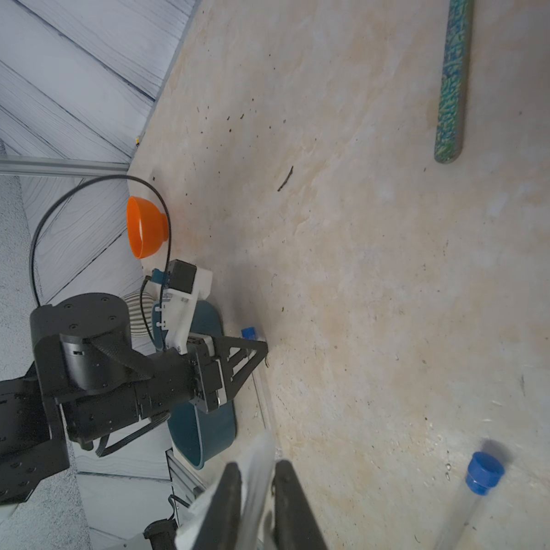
Which is more likely to get stuck when fed through a small hole, the orange bowl at <146, 222> or the blue cap at <486, 470>?
a) the blue cap
b) the orange bowl

b

To get rid of the orange bowl at <146, 222> with a single half-width crop, which side should I cut away, right or left?
a) left
b) right

a

At the same distance, could all of the blue cap at <486, 470> be captured in a frame sized to just contain the orange bowl at <146, 222>?
a) no
b) yes

b

